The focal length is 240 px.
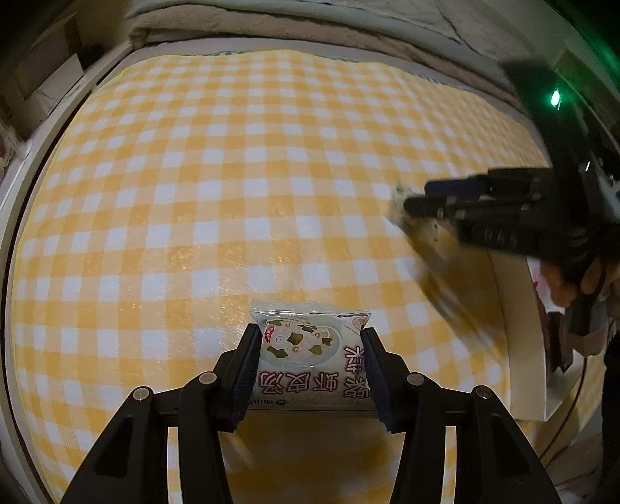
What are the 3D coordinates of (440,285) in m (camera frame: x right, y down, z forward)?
(0.100, 0.011, 0.166)

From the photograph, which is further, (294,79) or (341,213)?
(294,79)

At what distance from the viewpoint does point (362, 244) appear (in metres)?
0.167

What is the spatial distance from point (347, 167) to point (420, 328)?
14.1cm

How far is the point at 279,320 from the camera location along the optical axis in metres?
0.108

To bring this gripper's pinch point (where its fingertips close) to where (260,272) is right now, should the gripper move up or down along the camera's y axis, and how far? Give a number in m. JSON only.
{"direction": "up", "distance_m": 0.034}

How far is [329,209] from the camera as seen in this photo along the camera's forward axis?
0.172 metres

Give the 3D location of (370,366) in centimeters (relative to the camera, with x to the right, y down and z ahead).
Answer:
(2.4, 3.7, 8.7)

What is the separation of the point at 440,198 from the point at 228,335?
6.04 inches

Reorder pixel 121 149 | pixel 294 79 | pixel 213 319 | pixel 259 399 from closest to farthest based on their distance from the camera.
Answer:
pixel 259 399 < pixel 213 319 < pixel 121 149 < pixel 294 79

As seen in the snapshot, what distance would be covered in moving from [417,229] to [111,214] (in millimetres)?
245

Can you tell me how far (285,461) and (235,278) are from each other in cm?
11.9

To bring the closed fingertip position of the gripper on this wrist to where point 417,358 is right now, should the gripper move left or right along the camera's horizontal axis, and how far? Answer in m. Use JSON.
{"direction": "right", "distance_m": 0.074}

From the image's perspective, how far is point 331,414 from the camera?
89mm

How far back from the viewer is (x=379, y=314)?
0.500 feet

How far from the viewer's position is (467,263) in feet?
0.575

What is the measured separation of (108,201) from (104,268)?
0.060m

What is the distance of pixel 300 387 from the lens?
0.289 feet

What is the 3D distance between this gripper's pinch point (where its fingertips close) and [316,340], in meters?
0.030

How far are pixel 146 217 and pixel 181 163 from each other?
55 millimetres

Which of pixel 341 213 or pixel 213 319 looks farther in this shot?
pixel 341 213

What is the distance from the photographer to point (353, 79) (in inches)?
9.77

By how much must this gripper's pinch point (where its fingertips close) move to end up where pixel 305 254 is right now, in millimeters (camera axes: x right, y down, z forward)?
(-3, -45, 27)

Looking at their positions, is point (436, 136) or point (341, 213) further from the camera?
point (436, 136)

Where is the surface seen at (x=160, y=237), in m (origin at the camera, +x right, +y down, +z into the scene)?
(-0.102, -0.023, 0.141)

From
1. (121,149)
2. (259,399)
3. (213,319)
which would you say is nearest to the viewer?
(259,399)

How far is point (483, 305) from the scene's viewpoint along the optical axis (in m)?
0.166
